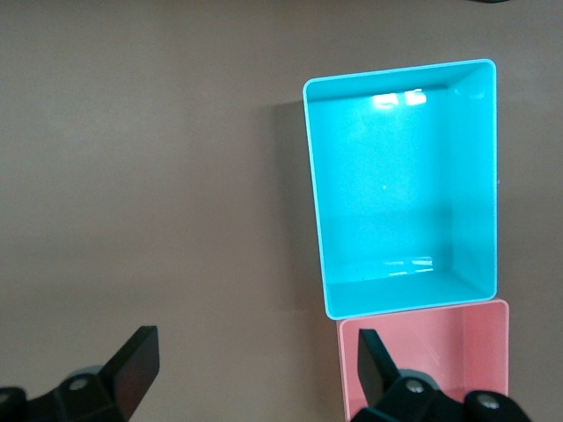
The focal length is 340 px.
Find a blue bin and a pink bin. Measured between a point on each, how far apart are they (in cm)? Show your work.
Blue bin: at (403, 138), depth: about 52.9 cm
Pink bin: at (456, 343), depth: about 59.2 cm
Offset in the image plane: about 36.4 cm
Depth offset = 59.2 - 52.9 = 6.3 cm
Total distance = sqrt(offset in the image plane^2 + depth offset^2) = sqrt(36.4^2 + 6.3^2) = 36.9 cm
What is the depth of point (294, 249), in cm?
55.4
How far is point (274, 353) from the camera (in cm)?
58.5
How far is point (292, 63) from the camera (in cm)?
50.5
